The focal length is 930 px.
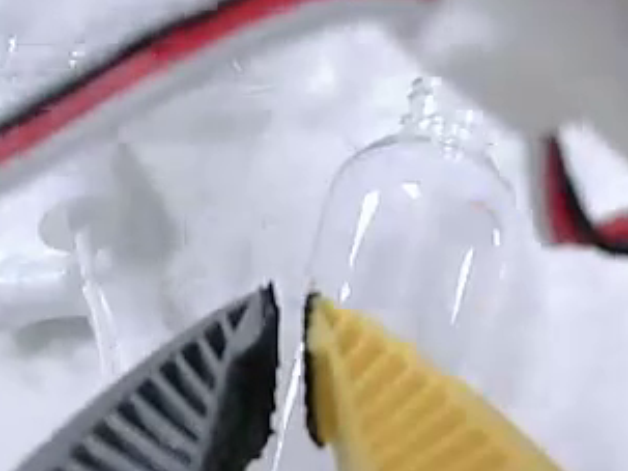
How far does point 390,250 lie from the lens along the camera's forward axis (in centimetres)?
23.4

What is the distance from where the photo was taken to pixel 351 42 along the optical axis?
0.838 ft

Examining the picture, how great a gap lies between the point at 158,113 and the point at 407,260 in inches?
4.35

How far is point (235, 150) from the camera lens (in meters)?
0.275

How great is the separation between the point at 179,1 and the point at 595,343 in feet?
0.584

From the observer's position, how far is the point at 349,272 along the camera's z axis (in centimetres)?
24.2

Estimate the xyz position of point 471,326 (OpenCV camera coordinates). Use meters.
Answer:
(0.036, 0.021, 0.217)

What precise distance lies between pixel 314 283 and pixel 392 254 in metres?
0.025

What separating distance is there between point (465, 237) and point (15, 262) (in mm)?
179

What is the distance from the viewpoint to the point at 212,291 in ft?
0.886

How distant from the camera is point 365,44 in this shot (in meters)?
0.252

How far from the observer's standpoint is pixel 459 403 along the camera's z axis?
112mm

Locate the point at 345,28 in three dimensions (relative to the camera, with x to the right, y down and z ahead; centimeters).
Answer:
(0.9, -5.8, 25.8)

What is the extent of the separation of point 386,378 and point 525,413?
0.316ft

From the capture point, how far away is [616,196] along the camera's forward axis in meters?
0.202

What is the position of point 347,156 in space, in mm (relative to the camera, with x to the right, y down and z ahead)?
(9, -21, 249)

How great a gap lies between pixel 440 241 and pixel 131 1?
15.5 centimetres

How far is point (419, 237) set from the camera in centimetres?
23.0
